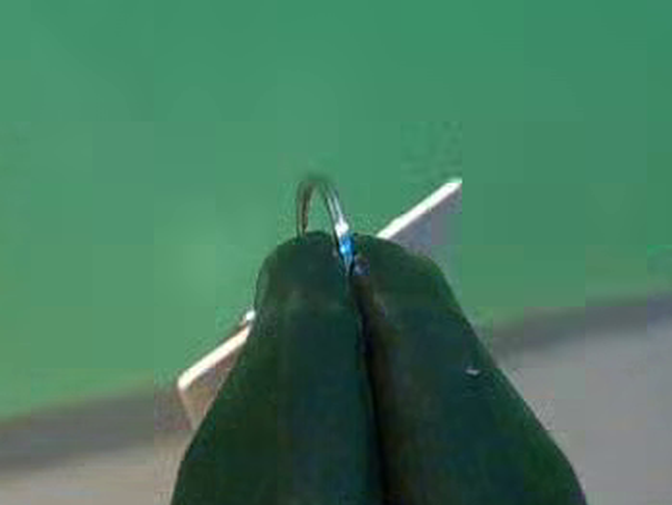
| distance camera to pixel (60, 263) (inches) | 8 |
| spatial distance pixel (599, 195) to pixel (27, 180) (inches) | 6 |
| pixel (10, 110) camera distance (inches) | 7 |
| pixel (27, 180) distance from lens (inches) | 8 |
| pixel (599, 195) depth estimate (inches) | 8 |
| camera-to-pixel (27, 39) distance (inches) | 7 |
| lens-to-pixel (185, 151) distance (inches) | 8 |
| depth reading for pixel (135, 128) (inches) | 7 |
